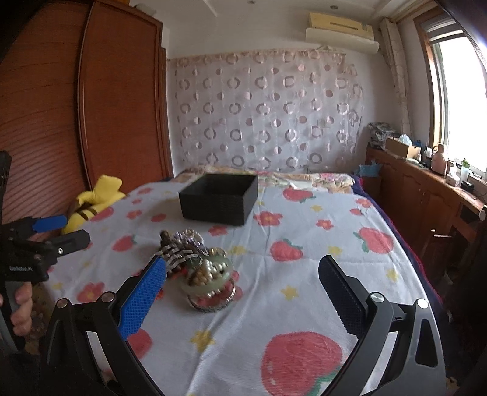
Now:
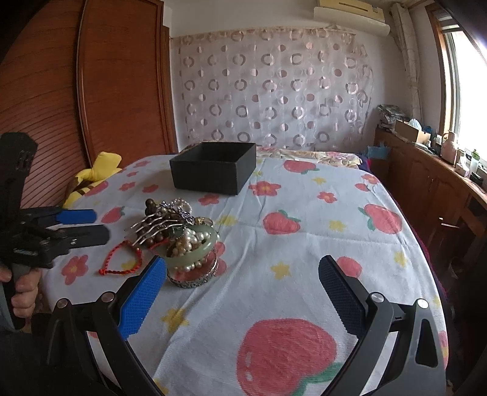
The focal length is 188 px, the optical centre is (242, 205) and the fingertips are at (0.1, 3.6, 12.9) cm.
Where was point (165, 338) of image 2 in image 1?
[195, 357]
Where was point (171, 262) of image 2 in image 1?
[193, 289]
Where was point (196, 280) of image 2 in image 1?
[217, 304]
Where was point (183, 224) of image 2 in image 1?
[199, 255]
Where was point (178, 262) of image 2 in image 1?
[200, 290]
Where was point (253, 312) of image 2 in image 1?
[270, 328]
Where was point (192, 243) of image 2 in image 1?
[213, 273]
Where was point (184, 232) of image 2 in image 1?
[202, 263]
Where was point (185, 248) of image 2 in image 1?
[206, 277]
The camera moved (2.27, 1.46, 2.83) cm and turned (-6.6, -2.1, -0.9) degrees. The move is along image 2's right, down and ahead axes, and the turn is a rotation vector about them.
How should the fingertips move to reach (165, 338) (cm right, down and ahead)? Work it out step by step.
In image 1: (195, 357)
Lens distortion: too large to triangulate
Depth ≈ 11.6 cm
Right of the camera ≈ -6.4 cm
Down from the camera ≈ 11.0 cm
From the fingertips = (right, down, depth) − fingertips = (-6.4, 11.0, 11.6) − (0.1, 3.6, 12.9) = (-6.5, 7.4, -1.3) cm
Is that point where the fingertips would close? no
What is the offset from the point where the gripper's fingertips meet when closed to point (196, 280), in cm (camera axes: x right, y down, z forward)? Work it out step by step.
In image 1: (217, 304)
Lens distortion: significant, but it mostly cancels in the depth
With the camera's turn undone = (217, 304) rotated by (6.6, 2.1, 0.9) degrees = (224, 277)
Disparity in x = 224 − 196 = 28 px
Pixels from centre = 224 − 242 = -18 px
Depth = (focal length × move right − pixels from centre × move ahead) ÷ disparity = (188 × 2.27 − (-18) × 2.83) ÷ 28 = (426.76 − (-50.94)) ÷ 28 = 477.7 ÷ 28 = 17.1 cm
Right of the camera ≈ -4.5 cm
Down from the camera ≈ 7.3 cm
From the fingertips = (right, down, depth) − fingertips = (-4.5, 7.3, 17.1) − (0.1, 3.6, 12.9) = (-4.6, 3.7, 4.2) cm
Is that point where the fingertips would close? no
